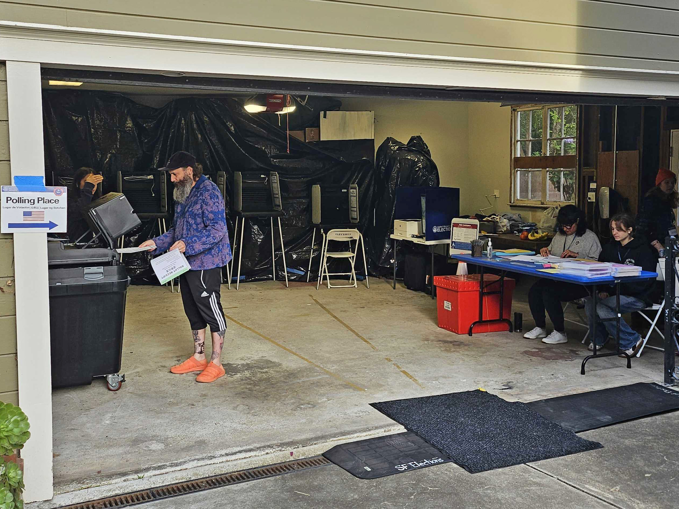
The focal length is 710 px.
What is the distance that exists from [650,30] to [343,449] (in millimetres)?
3529

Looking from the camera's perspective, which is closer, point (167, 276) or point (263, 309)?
point (167, 276)

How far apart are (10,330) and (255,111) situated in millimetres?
6390

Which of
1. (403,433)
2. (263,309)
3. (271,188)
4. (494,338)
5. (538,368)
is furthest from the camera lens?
(271,188)

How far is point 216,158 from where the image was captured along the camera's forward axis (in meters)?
9.38

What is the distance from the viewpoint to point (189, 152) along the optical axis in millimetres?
9319

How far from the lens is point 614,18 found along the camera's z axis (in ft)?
15.6

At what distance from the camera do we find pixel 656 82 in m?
4.98

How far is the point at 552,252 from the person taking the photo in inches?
267

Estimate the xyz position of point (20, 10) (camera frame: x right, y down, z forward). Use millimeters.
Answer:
(-1465, -1125, 3276)

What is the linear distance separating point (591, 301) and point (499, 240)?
3.40 meters

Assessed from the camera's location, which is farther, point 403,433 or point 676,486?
point 403,433

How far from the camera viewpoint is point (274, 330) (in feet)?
21.9

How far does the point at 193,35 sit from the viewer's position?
3627mm

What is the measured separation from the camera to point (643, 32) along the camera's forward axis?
486 cm

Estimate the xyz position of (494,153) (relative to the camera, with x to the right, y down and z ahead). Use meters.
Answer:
(2.29, -1.50, 10.43)

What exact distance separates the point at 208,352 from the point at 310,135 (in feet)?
15.8

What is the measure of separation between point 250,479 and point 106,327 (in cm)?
180

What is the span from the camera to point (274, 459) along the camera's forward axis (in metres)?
3.80

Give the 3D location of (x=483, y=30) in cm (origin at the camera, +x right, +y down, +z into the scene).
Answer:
(90, -139, 439)

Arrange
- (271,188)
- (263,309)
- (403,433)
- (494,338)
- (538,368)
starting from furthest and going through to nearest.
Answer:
(271,188) → (263,309) → (494,338) → (538,368) → (403,433)

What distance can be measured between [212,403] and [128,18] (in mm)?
2460

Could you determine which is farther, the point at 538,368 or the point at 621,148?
the point at 621,148
